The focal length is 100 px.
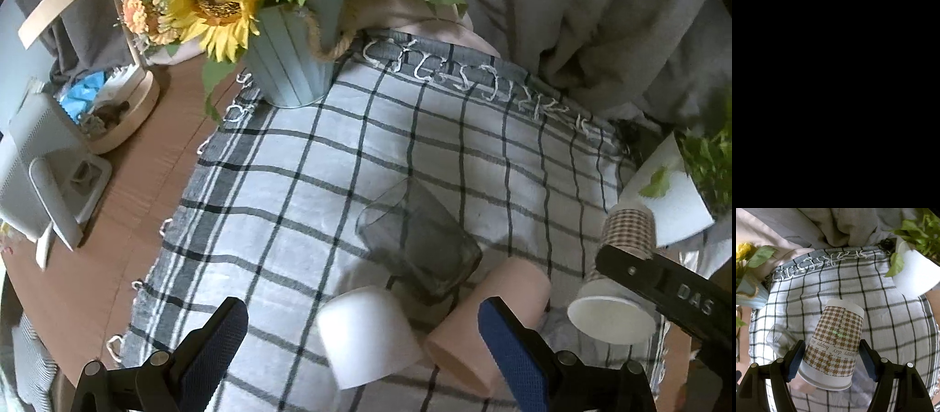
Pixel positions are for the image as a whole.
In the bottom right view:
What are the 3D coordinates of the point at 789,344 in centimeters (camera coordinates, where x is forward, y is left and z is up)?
(24.0, 13.8, -9.9)

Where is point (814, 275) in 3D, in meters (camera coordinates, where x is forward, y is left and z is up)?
(0.312, 0.078, 0.121)

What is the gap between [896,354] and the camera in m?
0.183

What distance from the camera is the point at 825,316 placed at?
4.04 inches

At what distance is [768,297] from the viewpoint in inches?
13.07

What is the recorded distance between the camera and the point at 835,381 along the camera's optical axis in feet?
0.240

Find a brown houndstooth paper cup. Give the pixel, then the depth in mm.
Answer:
(834, 343), 85 mm

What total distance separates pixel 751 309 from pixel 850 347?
1.639ft

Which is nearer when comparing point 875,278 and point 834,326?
point 834,326

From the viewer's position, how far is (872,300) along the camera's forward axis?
0.244m

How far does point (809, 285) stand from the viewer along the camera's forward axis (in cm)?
30.1

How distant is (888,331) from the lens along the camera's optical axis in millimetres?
207

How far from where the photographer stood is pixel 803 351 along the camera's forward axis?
0.305 feet

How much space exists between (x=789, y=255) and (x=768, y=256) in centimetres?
12.5

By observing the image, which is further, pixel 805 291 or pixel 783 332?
pixel 805 291

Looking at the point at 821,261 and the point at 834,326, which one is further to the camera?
the point at 821,261

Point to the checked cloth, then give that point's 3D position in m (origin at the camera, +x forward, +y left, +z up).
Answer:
(885, 318), at (0.221, -0.118, -0.018)

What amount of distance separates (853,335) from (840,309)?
0.100ft

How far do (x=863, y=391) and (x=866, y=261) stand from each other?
0.379 m
